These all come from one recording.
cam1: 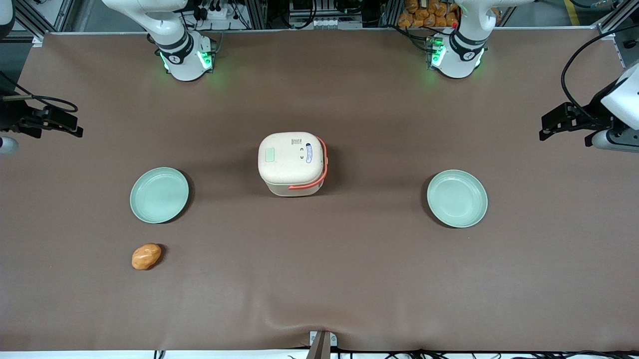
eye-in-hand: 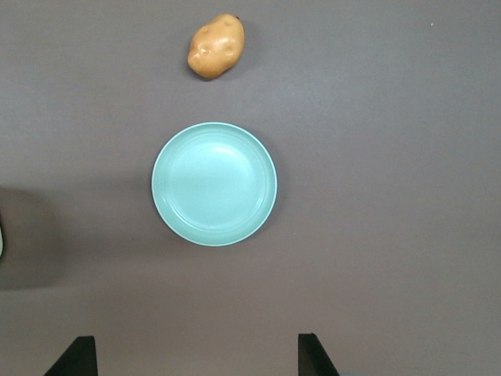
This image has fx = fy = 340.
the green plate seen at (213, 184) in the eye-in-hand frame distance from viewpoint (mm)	558
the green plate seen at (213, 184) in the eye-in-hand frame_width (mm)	202
